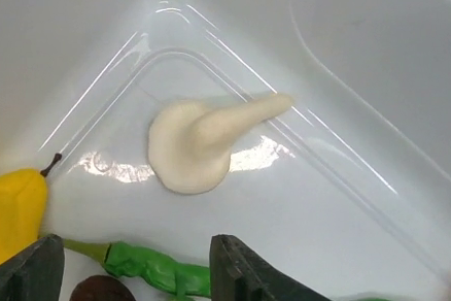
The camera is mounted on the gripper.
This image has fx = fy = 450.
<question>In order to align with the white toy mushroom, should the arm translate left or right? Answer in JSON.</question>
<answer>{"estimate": "right"}</answer>
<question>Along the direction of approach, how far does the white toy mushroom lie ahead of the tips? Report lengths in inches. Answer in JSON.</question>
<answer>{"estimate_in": 4.9}</answer>
